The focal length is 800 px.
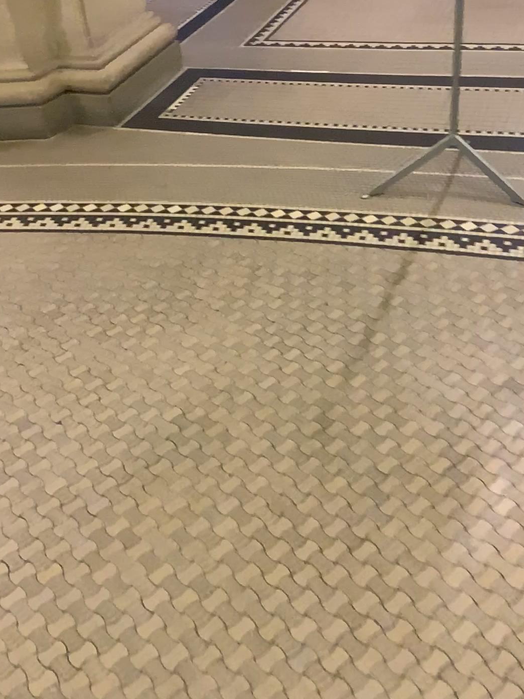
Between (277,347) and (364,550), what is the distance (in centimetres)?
67

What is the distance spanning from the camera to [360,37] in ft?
13.2

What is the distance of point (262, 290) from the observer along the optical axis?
231 centimetres

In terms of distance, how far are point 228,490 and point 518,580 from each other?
60cm

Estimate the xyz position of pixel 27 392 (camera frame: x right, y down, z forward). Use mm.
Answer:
(-592, 107, 2041)

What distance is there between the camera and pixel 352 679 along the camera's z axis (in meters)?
1.37

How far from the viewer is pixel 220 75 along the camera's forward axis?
12.3ft

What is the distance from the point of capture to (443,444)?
1.77 meters

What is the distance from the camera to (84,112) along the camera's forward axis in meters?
3.37

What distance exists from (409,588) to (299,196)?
1.58 meters

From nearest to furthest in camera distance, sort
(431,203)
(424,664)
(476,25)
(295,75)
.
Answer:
(424,664) < (431,203) < (295,75) < (476,25)

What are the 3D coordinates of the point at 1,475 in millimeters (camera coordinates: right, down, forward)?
(-586, 282, 1827)

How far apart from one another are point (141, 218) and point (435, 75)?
66.2 inches

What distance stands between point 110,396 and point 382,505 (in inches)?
29.0

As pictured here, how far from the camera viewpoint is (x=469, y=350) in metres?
2.01

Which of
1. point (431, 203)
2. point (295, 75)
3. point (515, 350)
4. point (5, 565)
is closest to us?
point (5, 565)

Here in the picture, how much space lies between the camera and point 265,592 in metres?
1.52

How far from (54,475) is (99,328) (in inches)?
21.4

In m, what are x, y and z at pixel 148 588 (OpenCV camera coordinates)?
(-0.21, 0.45, 1.55)

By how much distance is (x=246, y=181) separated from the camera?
2876mm

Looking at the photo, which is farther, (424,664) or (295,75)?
(295,75)

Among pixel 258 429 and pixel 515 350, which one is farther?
pixel 515 350

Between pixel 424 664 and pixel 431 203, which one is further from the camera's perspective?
pixel 431 203
